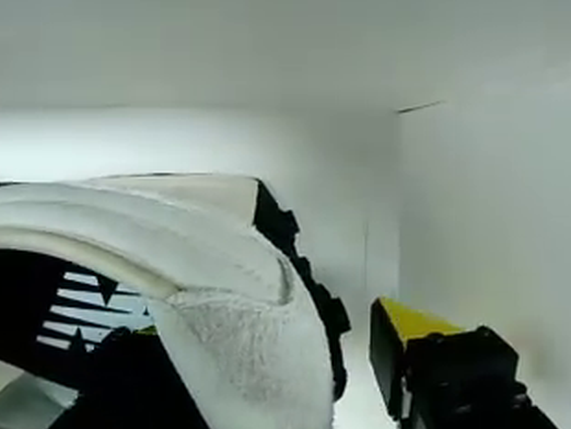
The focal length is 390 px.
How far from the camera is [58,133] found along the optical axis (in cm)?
14.2

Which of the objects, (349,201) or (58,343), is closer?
(58,343)

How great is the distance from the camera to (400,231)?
0.527 feet

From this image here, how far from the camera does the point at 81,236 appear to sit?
76 millimetres

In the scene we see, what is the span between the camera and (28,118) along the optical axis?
138mm

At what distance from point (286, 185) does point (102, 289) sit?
81mm

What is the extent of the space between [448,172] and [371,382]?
0.333 feet

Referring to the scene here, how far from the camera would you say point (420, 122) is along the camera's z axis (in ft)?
0.494

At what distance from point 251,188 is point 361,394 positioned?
0.109m

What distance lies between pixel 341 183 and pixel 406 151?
0.030 m

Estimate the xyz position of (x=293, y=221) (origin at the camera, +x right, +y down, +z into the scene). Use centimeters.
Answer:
(0.3, 0.3, 15.4)

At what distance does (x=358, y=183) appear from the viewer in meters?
0.157

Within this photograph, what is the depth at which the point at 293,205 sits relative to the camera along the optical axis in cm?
15.6

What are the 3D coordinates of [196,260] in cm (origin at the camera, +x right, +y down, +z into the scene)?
(-1.8, 1.0, 7.9)

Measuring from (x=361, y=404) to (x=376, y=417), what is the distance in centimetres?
1.3

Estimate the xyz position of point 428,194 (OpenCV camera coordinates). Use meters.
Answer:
(0.058, -0.007, 0.150)

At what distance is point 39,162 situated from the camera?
5.63 inches

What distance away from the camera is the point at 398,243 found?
0.162 m

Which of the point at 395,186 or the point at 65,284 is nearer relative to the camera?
the point at 65,284

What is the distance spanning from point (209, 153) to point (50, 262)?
0.074 metres
